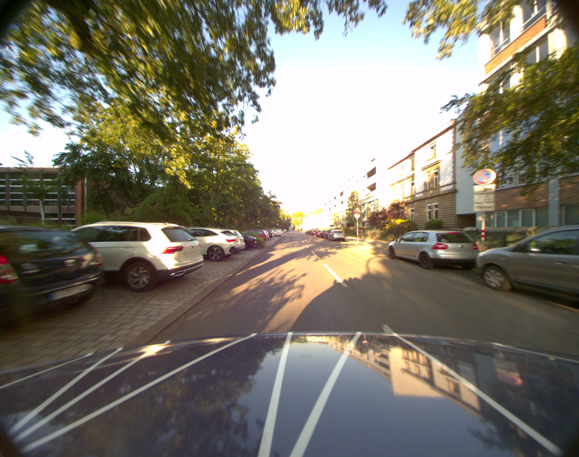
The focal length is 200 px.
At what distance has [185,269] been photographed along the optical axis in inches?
202

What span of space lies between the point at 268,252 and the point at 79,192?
25.5m

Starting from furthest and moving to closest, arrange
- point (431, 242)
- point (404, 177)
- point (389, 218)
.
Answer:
1. point (404, 177)
2. point (389, 218)
3. point (431, 242)

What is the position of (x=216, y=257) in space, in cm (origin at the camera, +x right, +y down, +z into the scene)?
(-339, 122, 934)

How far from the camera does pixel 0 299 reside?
2.46 meters

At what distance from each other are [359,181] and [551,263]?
44620 mm

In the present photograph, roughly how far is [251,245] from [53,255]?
11247 millimetres

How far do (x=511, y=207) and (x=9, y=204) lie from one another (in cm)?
4933

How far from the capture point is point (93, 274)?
371 cm

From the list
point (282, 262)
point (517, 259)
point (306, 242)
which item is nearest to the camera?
point (517, 259)

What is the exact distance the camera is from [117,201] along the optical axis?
24.7 metres

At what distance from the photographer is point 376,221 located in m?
27.2

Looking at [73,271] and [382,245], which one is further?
[382,245]

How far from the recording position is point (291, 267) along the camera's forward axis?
8822 millimetres

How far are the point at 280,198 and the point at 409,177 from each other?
27.8 m

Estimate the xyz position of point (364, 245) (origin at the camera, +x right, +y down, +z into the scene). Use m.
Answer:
(7.16, 1.43, 19.59)

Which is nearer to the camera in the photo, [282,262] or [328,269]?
[328,269]

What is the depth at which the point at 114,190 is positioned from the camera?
23.1 metres

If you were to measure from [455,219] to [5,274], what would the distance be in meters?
27.2

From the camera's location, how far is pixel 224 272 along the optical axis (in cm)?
774

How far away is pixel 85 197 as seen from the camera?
24.1 metres

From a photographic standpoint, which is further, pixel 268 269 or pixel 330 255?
pixel 330 255

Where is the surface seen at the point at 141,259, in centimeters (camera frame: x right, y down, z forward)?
(-339, 66, 463)
